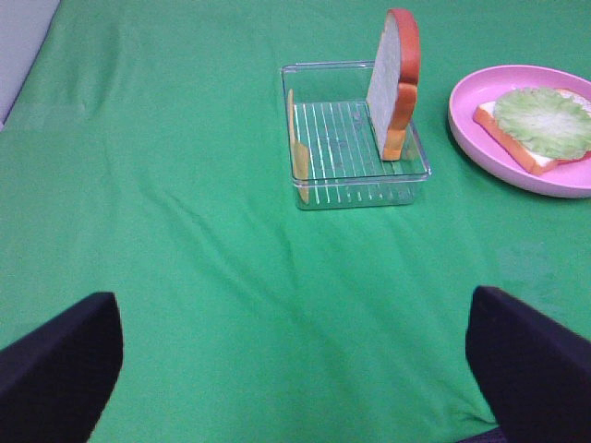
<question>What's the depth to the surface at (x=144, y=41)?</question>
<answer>The depth is 65.2 cm.</answer>
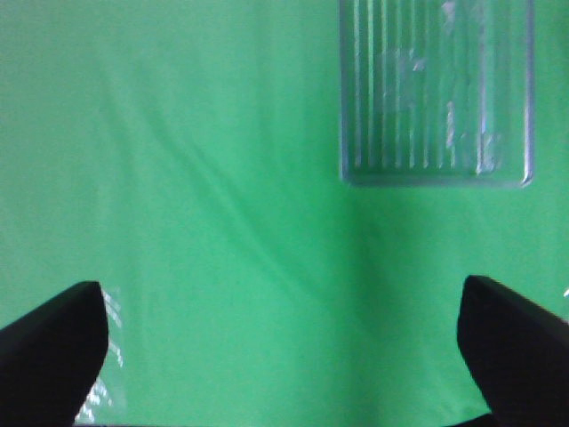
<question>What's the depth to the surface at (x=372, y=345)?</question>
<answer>The depth is 37.2 cm.</answer>
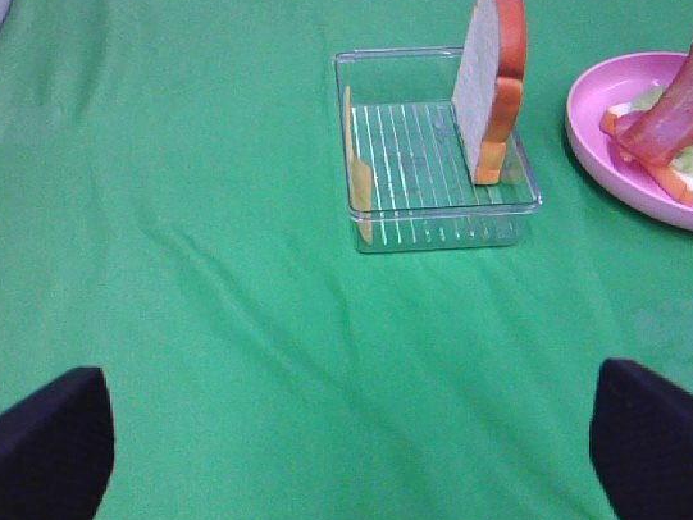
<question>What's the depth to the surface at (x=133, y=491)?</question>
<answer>The depth is 35.6 cm.</answer>
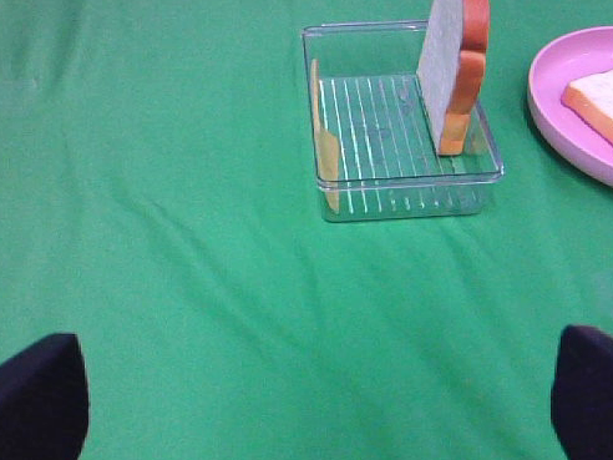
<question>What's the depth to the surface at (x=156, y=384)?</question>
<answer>The depth is 38.2 cm.</answer>
